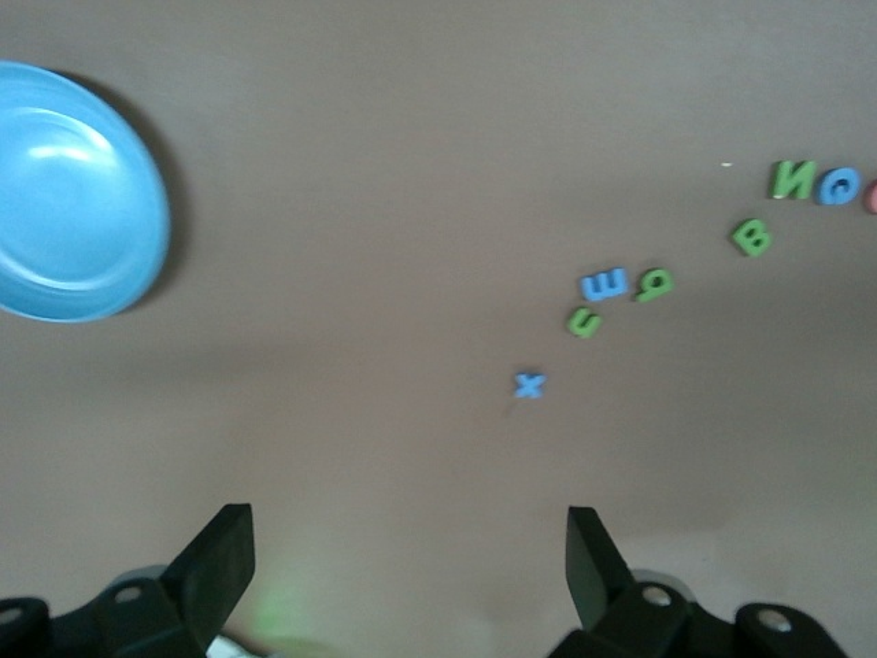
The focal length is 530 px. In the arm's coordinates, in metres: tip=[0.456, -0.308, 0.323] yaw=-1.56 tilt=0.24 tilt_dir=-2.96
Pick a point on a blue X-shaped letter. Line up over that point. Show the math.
Blue X-shaped letter: at (530, 383)
Where the gripper would land: (414, 287)
Gap right in the image ≈ 0.108 m
Gap up in the image ≈ -0.096 m
Image right, in the arm's axes = (cos(yaw), sin(yaw)) = (cos(-1.56), sin(-1.56)) = (0.011, -1.000)
Image up, in the arm's axes = (-sin(yaw), cos(yaw)) = (1.000, 0.011)
Move = gap right × image right + gap up × image up = 0.108 × (0.011, -1.000) + (-0.096) × (1.000, 0.011) = (-0.095, -0.109) m
Target = tip + move = (0.456, -0.308) + (-0.095, -0.109) = (0.361, -0.417) m
Distance to move = √((-0.095)² + (-0.109)²) = 0.145 m
Lined up to begin with (within 0.02 m)? 0.145 ≥ 0.02, so no
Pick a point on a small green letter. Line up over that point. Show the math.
Small green letter: at (750, 236)
Where the gripper would land: (414, 287)
Gap right in the image ≈ 0.300 m
Gap up in the image ≈ 0.040 m
Image right, in the arm's axes = (cos(yaw), sin(yaw)) = (cos(-1.56), sin(-1.56)) = (0.011, -1.000)
Image up, in the arm's axes = (-sin(yaw), cos(yaw)) = (1.000, 0.011)
Move = gap right × image right + gap up × image up = 0.300 × (0.011, -1.000) + 0.040 × (1.000, 0.011) = (0.043, -0.300) m
Target = tip + move = (0.456, -0.308) + (0.043, -0.300) = (0.499, -0.608) m
Distance to move = √(0.043² + (-0.300)²) = 0.303 m
Lined up to begin with (within 0.02 m)? 0.303 ≥ 0.02, so no
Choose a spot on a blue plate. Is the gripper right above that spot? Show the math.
Blue plate: at (84, 202)
Where the gripper would land: (414, 287)
Gap right in the image ≈ -0.269 m
Gap up in the image ≈ 0.083 m
Image right, in the arm's axes = (cos(yaw), sin(yaw)) = (cos(-1.56), sin(-1.56)) = (0.011, -1.000)
Image up, in the arm's axes = (-sin(yaw), cos(yaw)) = (1.000, 0.011)
Move = gap right × image right + gap up × image up = -0.269 × (0.011, -1.000) + 0.083 × (1.000, 0.011) = (0.080, 0.270) m
Target = tip + move = (0.456, -0.308) + (0.080, 0.270) = (0.536, -0.038) m
Distance to move = √(0.080² + 0.270²) = 0.282 m
Lined up (within 0.02 m)? 0.282 ≥ 0.02, so no
